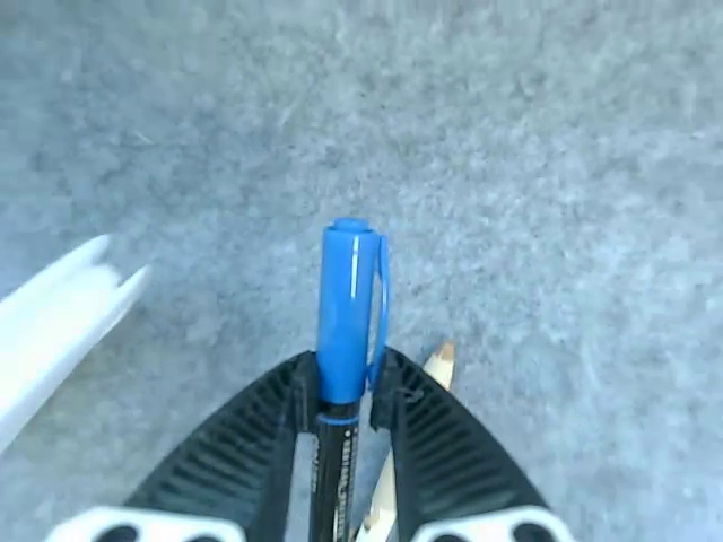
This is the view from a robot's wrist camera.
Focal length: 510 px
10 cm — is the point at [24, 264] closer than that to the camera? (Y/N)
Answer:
N
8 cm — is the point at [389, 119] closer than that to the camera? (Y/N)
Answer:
N
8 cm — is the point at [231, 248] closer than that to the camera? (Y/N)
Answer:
N
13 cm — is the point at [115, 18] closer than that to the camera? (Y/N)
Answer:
N
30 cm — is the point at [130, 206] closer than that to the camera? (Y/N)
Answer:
Y
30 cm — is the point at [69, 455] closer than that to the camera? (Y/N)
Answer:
Y
